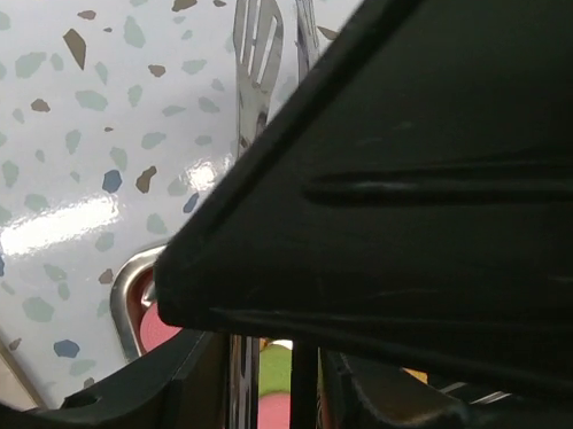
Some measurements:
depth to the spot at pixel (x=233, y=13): 320 mm
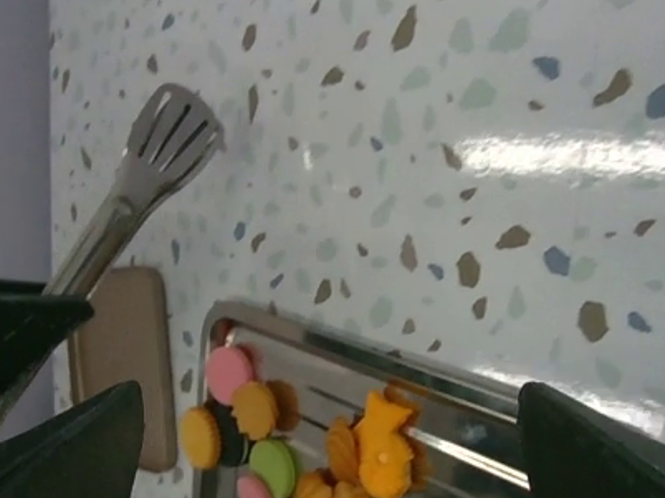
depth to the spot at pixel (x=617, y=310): 290 mm
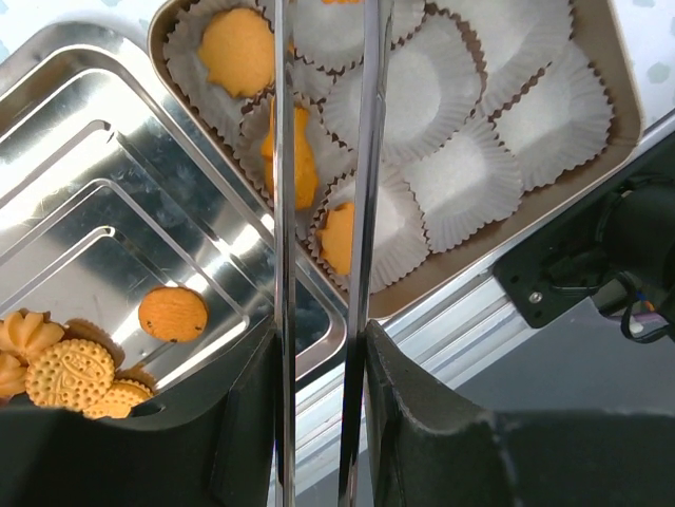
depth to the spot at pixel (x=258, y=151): 215 mm
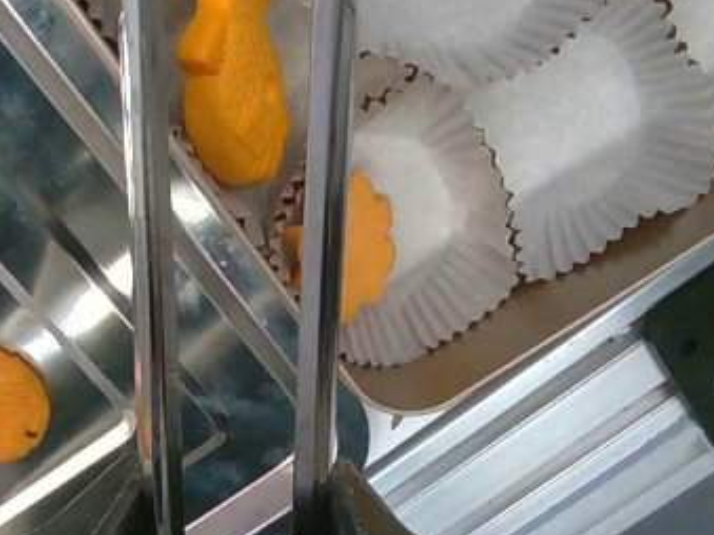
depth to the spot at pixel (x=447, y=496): 305 mm
